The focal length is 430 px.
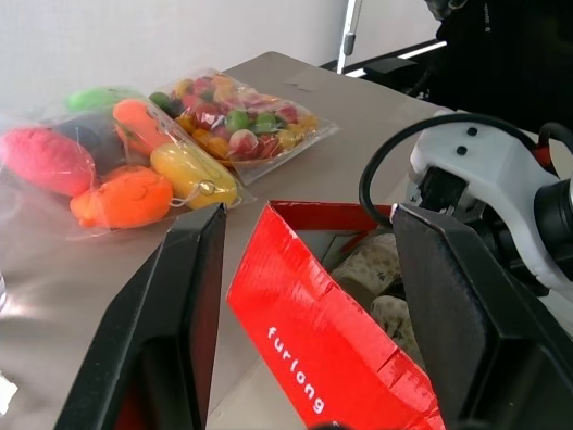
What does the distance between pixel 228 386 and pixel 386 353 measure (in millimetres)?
133

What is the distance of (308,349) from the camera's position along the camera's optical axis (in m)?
0.239

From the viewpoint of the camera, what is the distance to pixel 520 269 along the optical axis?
23.3 centimetres

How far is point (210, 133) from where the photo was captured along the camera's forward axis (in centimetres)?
45.0

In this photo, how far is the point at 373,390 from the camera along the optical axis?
0.212 meters

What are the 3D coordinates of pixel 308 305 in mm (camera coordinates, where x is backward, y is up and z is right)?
(-237, -49, 12)

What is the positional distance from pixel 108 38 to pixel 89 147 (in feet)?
1.025

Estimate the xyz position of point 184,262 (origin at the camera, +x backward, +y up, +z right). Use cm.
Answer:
(-7.1, -0.8, -1.7)

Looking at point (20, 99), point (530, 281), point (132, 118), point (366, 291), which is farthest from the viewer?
point (20, 99)

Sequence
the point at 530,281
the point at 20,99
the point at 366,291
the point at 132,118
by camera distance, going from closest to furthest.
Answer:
the point at 530,281, the point at 366,291, the point at 132,118, the point at 20,99

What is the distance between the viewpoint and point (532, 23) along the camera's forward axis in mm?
928

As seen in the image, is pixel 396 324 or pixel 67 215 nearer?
pixel 396 324

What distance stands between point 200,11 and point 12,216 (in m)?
0.528

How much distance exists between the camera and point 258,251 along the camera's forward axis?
0.860ft

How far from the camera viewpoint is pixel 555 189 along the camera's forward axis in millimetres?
220

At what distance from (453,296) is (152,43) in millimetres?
692

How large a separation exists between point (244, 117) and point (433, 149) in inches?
10.78

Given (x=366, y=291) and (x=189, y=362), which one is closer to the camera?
(x=189, y=362)

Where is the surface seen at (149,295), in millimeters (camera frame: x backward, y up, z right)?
(-66, -12, -21)

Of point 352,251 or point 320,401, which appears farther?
point 352,251

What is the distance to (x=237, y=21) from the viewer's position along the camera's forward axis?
79.2 centimetres

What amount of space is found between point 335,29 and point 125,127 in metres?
0.861

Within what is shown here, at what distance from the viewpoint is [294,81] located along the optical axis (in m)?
0.698
